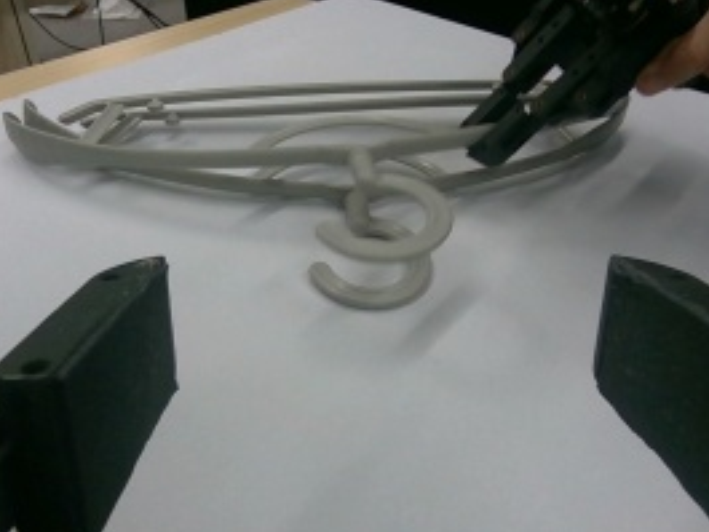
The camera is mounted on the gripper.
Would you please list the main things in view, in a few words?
Grey hangers, black grippers, part of a hand, white surface, cables
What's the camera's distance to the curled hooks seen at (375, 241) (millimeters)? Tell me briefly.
Looks like 304 millimetres.
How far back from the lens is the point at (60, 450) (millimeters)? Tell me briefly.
About 66 millimetres from the camera.
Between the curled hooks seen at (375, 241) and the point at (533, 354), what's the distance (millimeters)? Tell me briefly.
About 95 millimetres apart.
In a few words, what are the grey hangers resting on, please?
A white tabletop
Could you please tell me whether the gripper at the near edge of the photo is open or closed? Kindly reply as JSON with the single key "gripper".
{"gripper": "open"}
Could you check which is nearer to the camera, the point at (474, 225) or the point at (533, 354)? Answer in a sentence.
The point at (533, 354) sits closer.
